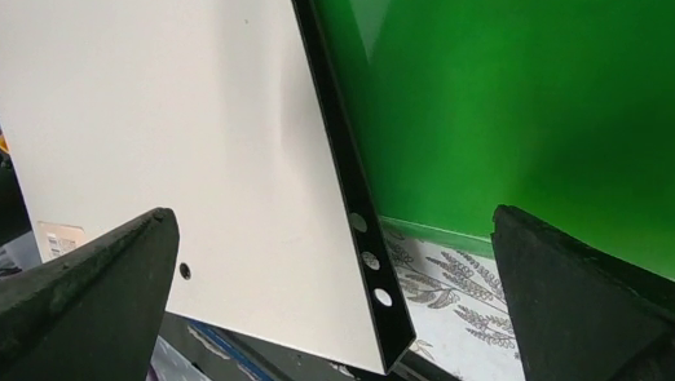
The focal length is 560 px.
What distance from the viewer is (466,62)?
146 millimetres

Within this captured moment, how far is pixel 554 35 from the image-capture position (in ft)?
0.419

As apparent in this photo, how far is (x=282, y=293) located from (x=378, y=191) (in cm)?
5.6

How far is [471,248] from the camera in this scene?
0.589 ft

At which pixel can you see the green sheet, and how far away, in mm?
[508,29], 134 mm

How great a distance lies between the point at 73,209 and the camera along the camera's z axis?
0.332 metres

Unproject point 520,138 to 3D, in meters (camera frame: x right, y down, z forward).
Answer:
(0.048, -0.014, 0.147)

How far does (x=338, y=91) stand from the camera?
0.171 meters

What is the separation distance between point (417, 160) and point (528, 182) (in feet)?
0.117

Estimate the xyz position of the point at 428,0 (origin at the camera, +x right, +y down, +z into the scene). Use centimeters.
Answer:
(2.4, -5.0, 14.5)

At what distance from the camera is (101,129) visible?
0.272 m

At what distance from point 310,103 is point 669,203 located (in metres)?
0.098

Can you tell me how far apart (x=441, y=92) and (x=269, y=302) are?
0.362 feet

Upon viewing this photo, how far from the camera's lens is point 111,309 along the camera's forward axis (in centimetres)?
10.9

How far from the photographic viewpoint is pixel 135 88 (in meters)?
0.237

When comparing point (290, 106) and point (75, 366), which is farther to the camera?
point (290, 106)

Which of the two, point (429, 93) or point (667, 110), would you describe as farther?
point (429, 93)

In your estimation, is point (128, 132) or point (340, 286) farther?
point (128, 132)
